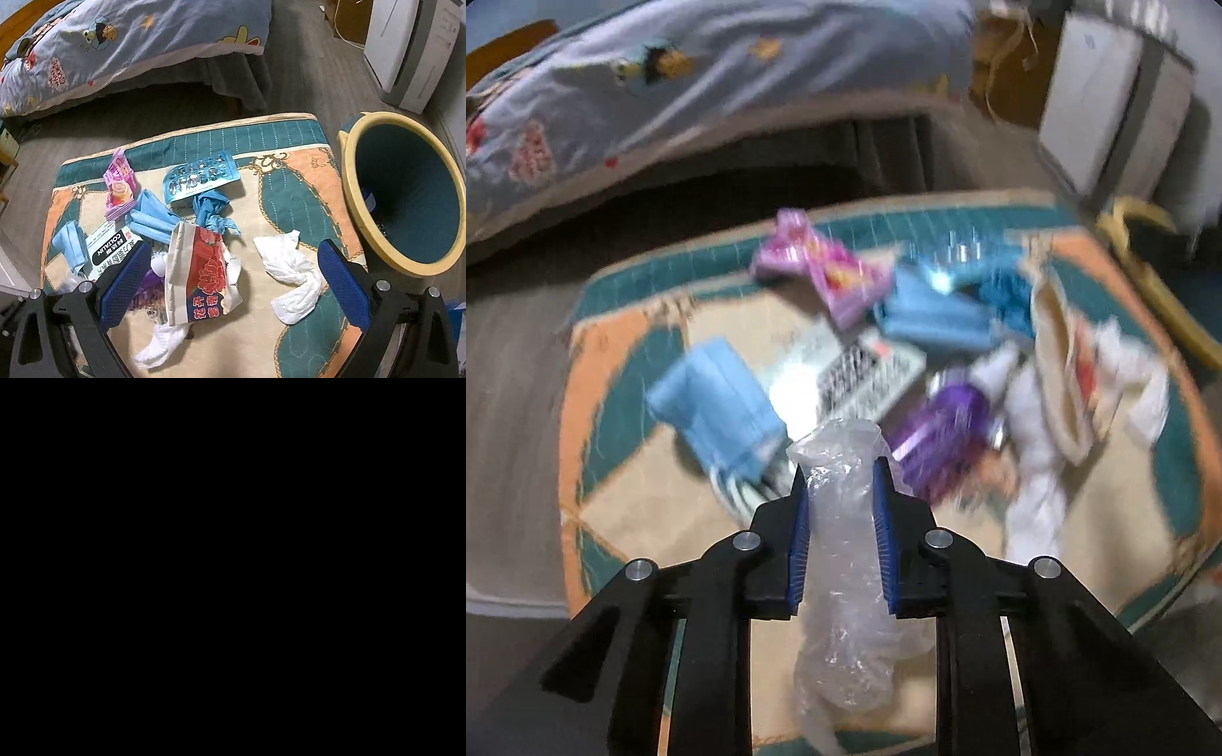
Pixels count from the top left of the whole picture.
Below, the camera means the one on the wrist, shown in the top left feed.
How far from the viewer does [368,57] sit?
691 millimetres

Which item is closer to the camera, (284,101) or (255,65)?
(255,65)

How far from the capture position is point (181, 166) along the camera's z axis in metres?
0.285

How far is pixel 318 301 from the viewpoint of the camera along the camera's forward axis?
0.188 metres

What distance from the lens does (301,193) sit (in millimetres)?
246

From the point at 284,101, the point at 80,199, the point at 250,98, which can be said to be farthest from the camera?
the point at 284,101

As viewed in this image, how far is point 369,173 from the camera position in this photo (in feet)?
1.187

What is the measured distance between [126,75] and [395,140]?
66.3cm

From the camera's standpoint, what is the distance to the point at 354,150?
0.230 m

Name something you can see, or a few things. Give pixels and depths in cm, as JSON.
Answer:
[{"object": "rug", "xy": [304, 202], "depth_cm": 24.1}, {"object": "bin", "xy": [405, 195], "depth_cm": 33.1}]

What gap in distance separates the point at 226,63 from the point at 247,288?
47.1 cm

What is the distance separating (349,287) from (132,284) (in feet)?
0.318

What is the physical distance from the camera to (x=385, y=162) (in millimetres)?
325

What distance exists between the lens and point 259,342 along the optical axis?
0.177m

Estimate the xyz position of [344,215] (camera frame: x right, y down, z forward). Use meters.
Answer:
(0.134, 0.032, 0.224)

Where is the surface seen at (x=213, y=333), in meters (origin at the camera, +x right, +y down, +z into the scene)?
(-0.022, 0.159, 0.187)

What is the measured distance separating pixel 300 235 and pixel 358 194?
0.083 meters

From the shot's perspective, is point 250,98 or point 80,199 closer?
point 80,199
